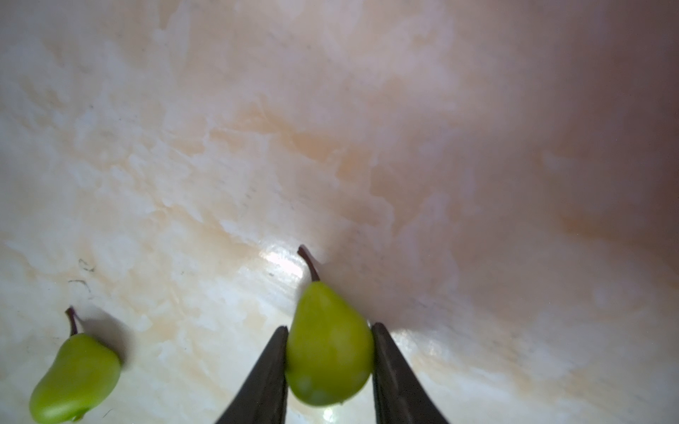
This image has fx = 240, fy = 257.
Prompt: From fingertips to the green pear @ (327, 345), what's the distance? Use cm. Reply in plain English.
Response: The green pear @ (327, 345) sits 1.8cm from the gripper's fingertips.

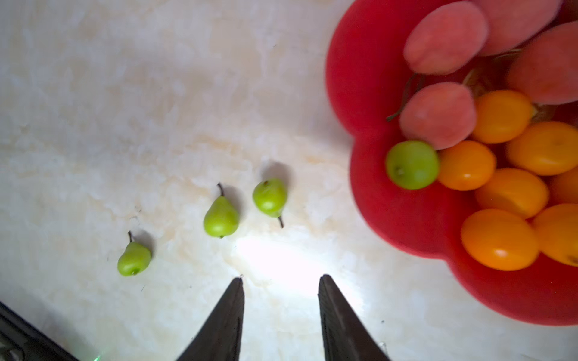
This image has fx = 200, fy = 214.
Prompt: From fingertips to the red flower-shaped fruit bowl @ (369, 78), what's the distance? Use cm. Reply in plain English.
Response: The red flower-shaped fruit bowl @ (369, 78) sits 13.7cm from the gripper's fingertips.

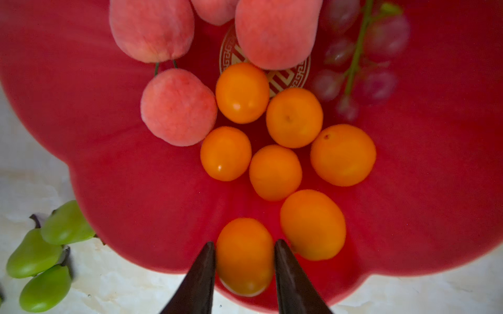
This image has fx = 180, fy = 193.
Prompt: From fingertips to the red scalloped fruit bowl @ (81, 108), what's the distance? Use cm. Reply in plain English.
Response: The red scalloped fruit bowl @ (81, 108) sits 11.6cm from the gripper's fingertips.

